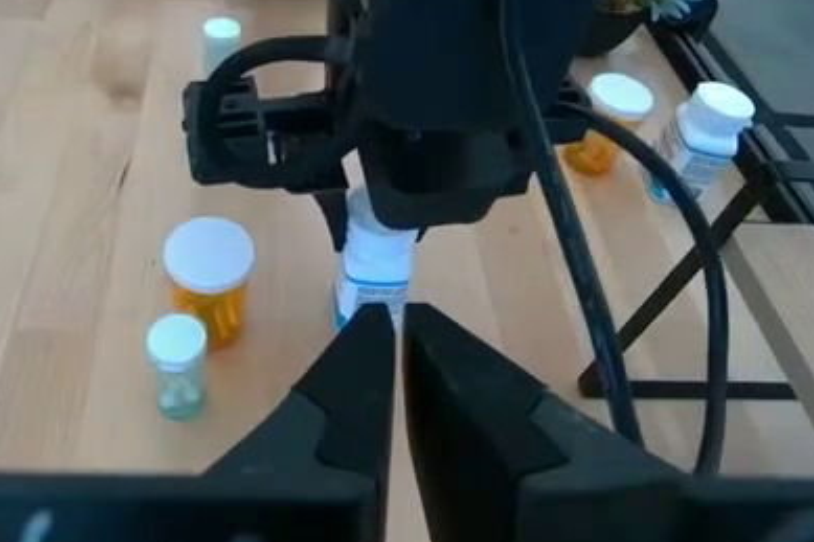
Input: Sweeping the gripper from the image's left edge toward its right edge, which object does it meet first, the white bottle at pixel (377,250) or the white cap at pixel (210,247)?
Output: the white cap
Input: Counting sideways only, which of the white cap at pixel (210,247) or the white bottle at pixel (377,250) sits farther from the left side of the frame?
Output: the white bottle
